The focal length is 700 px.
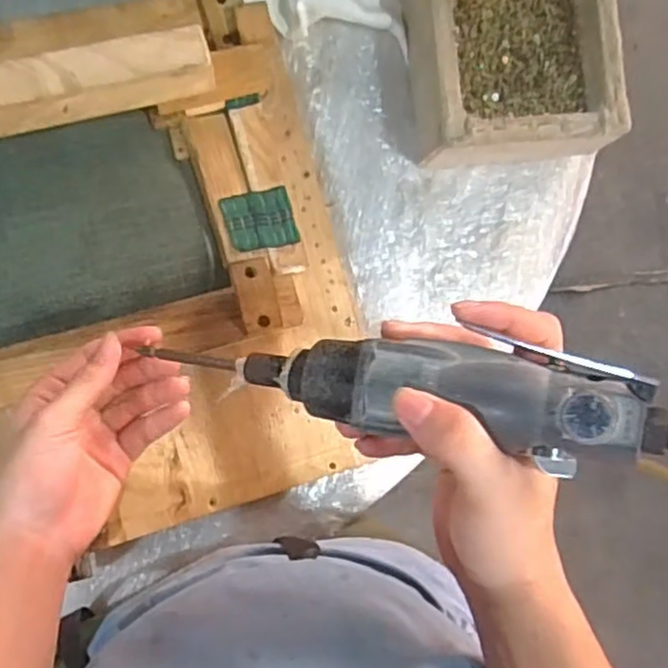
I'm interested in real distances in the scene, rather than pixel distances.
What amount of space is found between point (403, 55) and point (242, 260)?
0.830 ft

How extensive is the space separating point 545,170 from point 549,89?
7.4cm

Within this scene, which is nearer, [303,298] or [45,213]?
[45,213]

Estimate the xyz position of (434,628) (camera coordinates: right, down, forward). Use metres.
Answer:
(0.060, 0.175, 0.410)

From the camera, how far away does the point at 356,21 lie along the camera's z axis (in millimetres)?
622

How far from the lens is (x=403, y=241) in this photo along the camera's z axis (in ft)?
2.122

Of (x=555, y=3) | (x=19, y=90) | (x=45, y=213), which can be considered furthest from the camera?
(x=555, y=3)

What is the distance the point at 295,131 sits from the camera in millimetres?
630

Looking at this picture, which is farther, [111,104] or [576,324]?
[576,324]

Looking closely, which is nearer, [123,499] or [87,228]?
[87,228]

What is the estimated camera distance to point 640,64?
1.621m

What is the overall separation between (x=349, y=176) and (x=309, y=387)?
34.0 cm

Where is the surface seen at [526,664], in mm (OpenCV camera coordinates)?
(96, 164, 342)

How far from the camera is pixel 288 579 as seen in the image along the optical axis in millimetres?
430

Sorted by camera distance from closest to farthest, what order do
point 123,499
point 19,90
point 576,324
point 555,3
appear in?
point 19,90, point 123,499, point 555,3, point 576,324

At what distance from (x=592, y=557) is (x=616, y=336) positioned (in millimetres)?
484

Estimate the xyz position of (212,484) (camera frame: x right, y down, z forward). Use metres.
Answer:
(-0.105, 0.131, 0.599)

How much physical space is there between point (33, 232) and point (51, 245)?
1.6 cm

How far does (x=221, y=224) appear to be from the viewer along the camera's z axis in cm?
55.8

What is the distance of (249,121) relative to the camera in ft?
1.868

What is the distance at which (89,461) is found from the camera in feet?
1.406

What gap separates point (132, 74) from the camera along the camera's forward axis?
1.627 ft

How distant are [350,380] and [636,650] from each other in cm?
145.1
